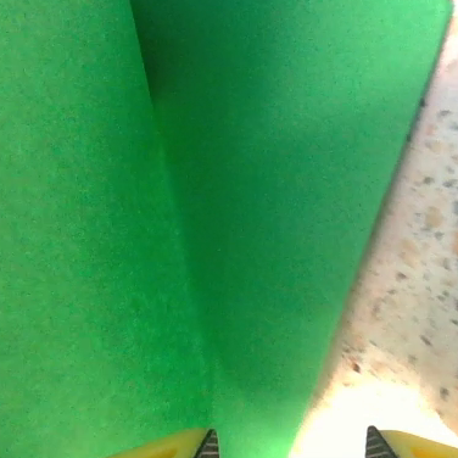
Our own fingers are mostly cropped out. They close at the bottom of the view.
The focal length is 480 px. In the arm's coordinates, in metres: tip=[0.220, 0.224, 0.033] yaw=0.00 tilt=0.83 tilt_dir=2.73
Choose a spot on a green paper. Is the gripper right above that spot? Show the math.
Green paper: at (179, 204)
Going straight down, the gripper lands at: (371, 410)
Gap right in the image ≈ -0.050 m
Gap up in the image ≈ 0.048 m
Image right, in the arm's axes = (cos(yaw), sin(yaw)) = (cos(0.00), sin(0.00)) = (1.000, 0.000)
Image up, in the arm's axes = (-sin(yaw), cos(yaw)) = (0.000, 1.000)
Move = gap right × image right + gap up × image up = -0.050 × (1.000, 0.000) + 0.048 × (0.000, 1.000) = (-0.050, 0.048) m
Goal = tip + move = (0.220, 0.224) + (-0.050, 0.048) = (0.170, 0.272) m
Length of the move = √((-0.050)² + 0.048²) = 0.069 m
Lined up (within 0.02 m)? 0.069 ≥ 0.02, so no
